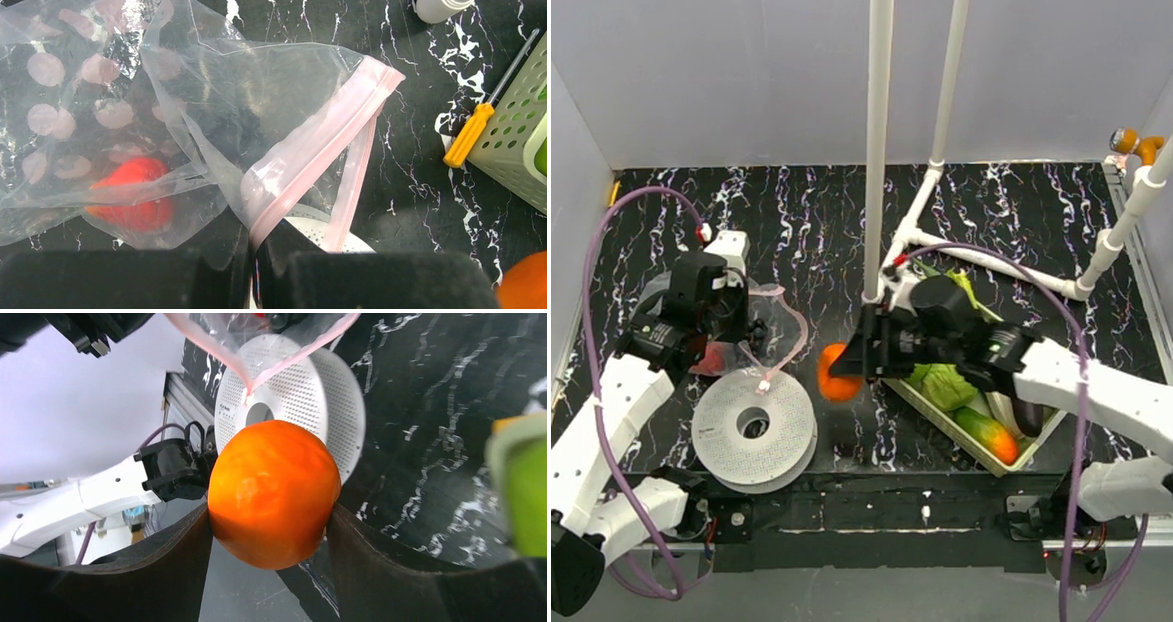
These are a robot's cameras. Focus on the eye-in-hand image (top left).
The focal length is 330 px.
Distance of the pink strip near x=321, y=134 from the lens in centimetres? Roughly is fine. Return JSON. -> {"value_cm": 11}
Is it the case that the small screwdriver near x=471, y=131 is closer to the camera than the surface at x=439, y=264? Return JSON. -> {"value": false}
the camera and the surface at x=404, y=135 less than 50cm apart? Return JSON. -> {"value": true}
